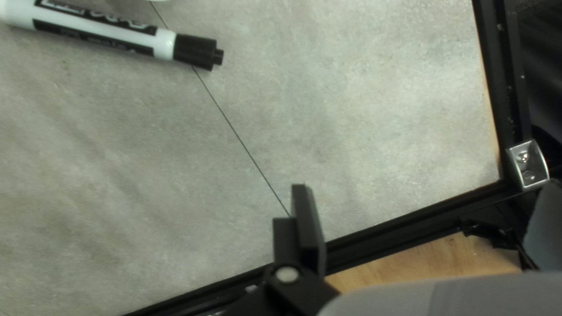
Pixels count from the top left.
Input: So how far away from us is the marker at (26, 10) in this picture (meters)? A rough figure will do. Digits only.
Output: 0.20
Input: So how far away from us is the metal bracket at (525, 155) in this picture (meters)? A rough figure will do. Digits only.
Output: 0.28
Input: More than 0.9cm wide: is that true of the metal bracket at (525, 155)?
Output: Yep.
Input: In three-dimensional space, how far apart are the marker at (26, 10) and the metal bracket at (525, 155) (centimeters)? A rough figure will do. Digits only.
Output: 32
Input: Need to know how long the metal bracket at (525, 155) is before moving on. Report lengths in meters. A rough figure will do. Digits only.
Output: 0.03
